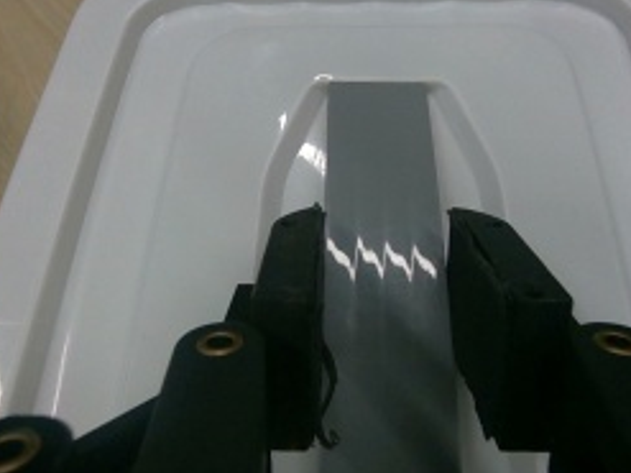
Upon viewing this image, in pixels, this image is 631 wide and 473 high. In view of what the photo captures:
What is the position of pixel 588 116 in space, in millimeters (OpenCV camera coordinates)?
(125, -55, 246)

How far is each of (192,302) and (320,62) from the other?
128 millimetres

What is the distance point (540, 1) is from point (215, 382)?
0.910 feet

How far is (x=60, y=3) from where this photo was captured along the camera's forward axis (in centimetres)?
34.8

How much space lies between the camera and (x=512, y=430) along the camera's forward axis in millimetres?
79

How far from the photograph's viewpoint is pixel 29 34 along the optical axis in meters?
0.340

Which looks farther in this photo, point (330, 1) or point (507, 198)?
point (330, 1)

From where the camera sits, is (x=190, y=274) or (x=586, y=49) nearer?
(x=190, y=274)

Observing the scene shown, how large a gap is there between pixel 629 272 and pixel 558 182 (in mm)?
47

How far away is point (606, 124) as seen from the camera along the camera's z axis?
0.799 ft

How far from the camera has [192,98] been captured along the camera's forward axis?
26.4cm

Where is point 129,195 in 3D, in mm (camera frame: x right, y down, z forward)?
(-82, -18, 247)

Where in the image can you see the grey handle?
(379,152)

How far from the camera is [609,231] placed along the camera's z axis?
0.226 metres

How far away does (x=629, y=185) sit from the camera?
23.1cm

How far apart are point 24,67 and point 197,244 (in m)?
0.186

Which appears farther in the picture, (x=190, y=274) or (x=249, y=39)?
(x=249, y=39)

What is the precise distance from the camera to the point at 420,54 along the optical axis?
0.866 ft
